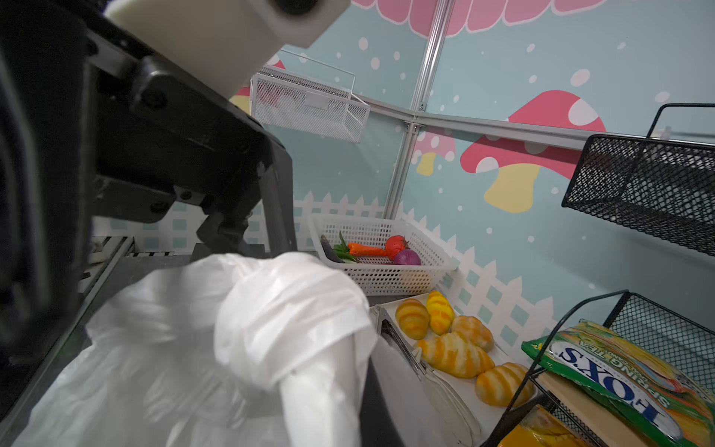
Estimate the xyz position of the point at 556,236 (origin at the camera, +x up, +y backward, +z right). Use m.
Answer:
(-0.039, -0.467, 0.382)

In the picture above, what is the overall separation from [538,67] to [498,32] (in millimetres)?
147

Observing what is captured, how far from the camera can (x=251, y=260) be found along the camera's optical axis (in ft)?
0.238

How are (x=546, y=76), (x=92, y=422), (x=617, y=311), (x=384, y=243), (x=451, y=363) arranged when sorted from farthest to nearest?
(x=384, y=243), (x=546, y=76), (x=451, y=363), (x=617, y=311), (x=92, y=422)

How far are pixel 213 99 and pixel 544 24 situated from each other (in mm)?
670

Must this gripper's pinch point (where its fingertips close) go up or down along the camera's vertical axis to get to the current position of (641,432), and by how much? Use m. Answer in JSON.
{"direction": "down", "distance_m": 0.136}

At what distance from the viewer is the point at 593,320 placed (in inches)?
16.29

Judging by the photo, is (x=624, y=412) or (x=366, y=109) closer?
(x=624, y=412)

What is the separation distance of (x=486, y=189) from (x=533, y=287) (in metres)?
0.217

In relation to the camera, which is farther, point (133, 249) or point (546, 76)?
point (133, 249)

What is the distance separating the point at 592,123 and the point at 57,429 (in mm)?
647

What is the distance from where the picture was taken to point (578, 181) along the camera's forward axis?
0.303m

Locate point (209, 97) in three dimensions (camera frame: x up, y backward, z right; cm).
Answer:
(4.7, -10.7, -6.1)

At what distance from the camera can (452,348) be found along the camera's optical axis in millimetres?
451

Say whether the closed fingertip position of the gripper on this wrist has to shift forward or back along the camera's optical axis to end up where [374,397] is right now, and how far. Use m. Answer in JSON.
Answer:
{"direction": "back", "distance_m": 0.029}

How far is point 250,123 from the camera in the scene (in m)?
0.128

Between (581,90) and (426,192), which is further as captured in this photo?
(426,192)

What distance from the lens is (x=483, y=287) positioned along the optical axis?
590mm

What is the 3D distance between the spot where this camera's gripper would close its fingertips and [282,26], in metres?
0.124

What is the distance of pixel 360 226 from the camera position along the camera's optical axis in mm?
768

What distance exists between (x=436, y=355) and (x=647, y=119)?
0.476 m

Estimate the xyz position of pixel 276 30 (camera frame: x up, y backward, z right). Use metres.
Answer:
(0.069, -0.101, -0.030)

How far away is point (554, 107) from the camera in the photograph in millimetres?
478

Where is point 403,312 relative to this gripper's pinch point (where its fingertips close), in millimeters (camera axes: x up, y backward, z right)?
(-142, -431, 111)

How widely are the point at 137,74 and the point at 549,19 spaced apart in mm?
691

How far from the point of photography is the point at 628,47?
0.394 meters

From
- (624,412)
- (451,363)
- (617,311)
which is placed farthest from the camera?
(451,363)
